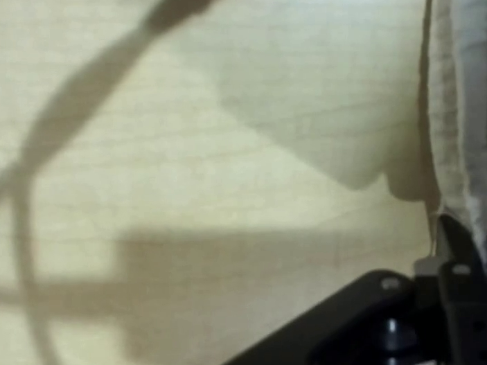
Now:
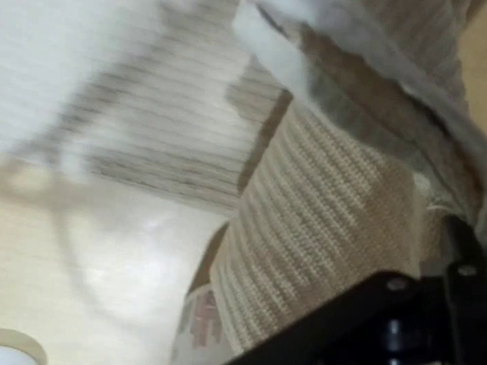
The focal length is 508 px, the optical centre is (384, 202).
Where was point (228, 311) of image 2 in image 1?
out of view
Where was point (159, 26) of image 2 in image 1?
out of view
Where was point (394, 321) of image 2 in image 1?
on the gripper
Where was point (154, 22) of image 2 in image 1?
out of view
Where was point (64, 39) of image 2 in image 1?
out of view
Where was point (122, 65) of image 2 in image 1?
out of view
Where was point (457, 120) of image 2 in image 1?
moved
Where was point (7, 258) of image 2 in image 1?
out of view
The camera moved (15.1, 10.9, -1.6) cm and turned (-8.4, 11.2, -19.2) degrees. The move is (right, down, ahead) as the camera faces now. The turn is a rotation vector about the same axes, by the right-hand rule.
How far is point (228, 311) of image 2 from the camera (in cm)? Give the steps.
Same point in image 1: out of view, so can't triangulate
Depth ≈ 18.1 cm
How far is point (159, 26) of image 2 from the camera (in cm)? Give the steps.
Same point in image 1: out of view, so can't triangulate
Depth ≈ 21.7 cm
